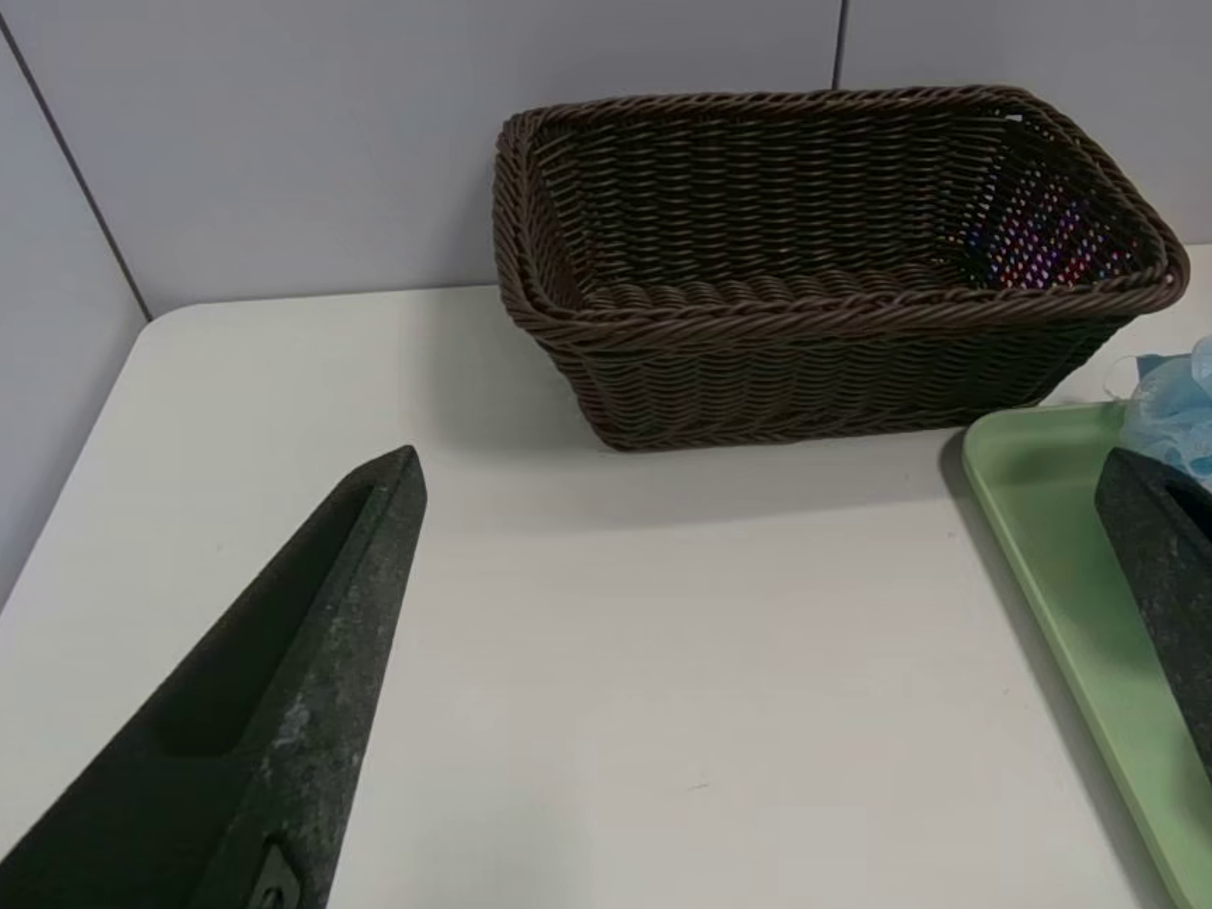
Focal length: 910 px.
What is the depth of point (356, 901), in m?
0.297
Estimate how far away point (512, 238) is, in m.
0.388
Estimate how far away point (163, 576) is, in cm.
39.3
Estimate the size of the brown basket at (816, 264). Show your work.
Real span ~ 29.5 cm
Edges: (500, 281), (1177, 241)
Apparent span = sqrt((1177 - 500)**2 + (281 - 241)**2) = 678 px
